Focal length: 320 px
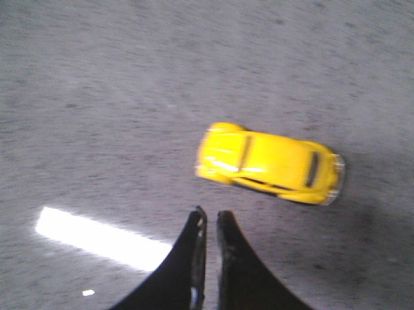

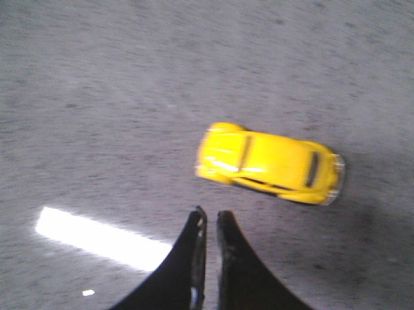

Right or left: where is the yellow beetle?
Right.
